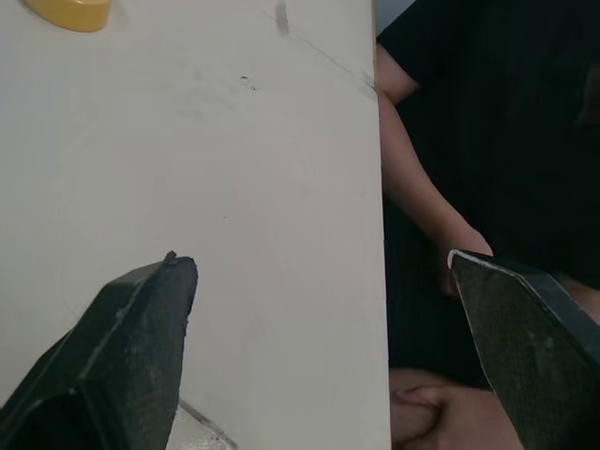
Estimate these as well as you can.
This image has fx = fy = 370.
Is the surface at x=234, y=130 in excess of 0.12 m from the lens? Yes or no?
yes
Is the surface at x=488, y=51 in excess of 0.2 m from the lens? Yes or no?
yes
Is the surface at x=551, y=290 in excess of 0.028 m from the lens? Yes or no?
yes
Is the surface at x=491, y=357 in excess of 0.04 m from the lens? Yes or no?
yes
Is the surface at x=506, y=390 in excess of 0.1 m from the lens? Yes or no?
no
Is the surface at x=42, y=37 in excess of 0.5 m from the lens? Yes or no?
no
